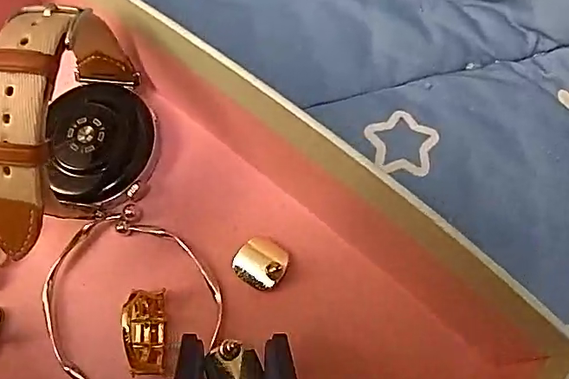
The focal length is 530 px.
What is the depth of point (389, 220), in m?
0.11
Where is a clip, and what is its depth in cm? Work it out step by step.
Location: (144, 331)
Opposite edges: (142, 290), (147, 374)
Size in pixels = √((147 − 142)² + (374 − 290)²) = 84 px
Physical size ≈ 2.3 cm
Distance = focal length × physical size ÷ size in pixels = 530 × 2.3 ÷ 84 = 14.5 cm
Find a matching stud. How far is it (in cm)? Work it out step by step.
Location: (263, 265)
Opposite edges: (239, 248), (283, 277)
Size in pixels = √((283 − 239)² + (277 − 248)²) = 53 px
Physical size ≈ 1.4 cm
Distance = focal length × physical size ÷ size in pixels = 530 × 1.4 ÷ 53 = 14.0 cm
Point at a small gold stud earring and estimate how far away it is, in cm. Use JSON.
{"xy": [233, 373], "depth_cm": 11.8}
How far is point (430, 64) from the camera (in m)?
0.16
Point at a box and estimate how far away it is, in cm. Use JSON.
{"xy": [320, 165], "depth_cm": 12.0}
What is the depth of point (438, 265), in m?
0.11
